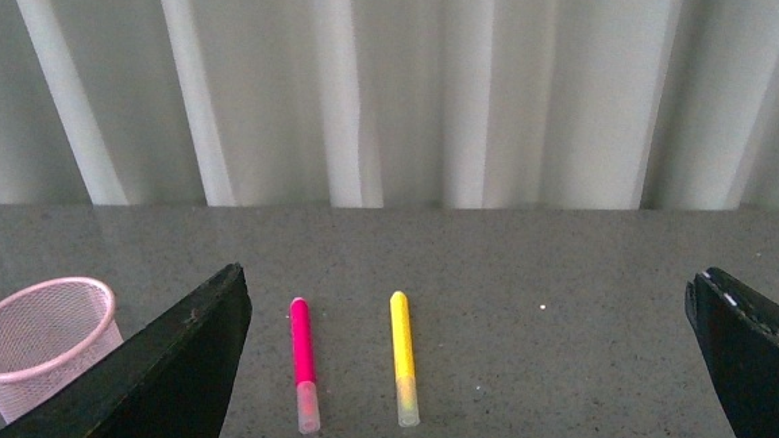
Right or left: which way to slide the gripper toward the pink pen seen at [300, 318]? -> left
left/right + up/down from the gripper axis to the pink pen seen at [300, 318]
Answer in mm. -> 111 millimeters to the left / 288 millimeters down
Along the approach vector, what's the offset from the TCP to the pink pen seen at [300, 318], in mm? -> approx. 266 millimeters
